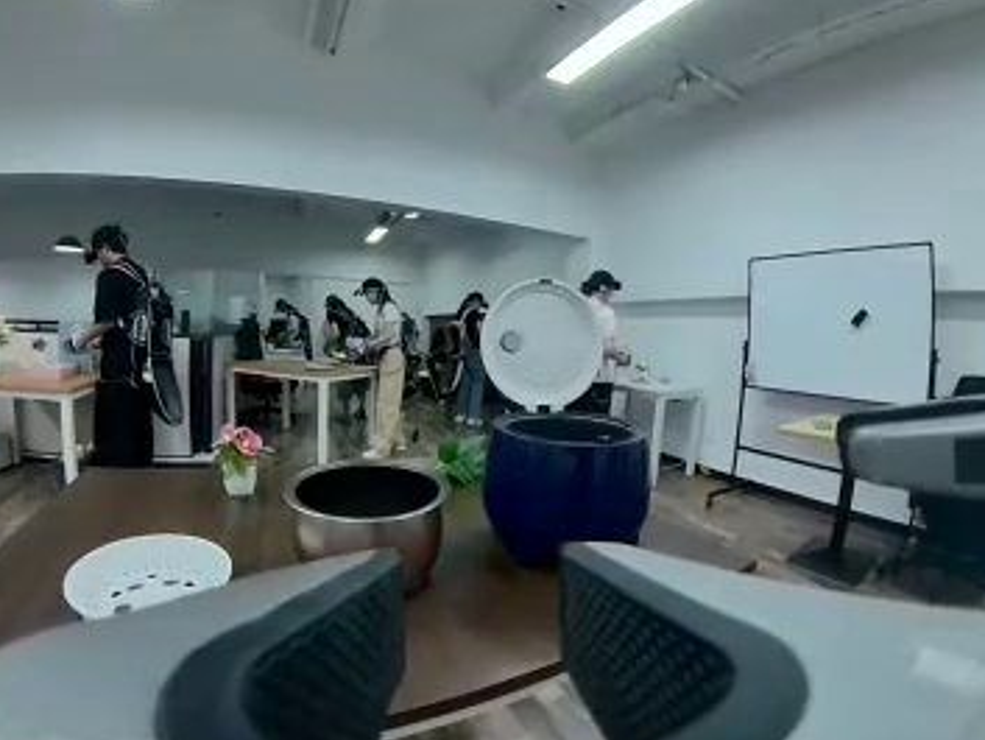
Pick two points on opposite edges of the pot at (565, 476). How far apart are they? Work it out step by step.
Actual size ≈ 26.3 cm
Edges: (484, 490), (648, 490)
Apparent size = 648 - 484 = 164 px
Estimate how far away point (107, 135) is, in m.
2.30
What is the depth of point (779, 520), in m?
2.16
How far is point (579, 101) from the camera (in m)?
3.46
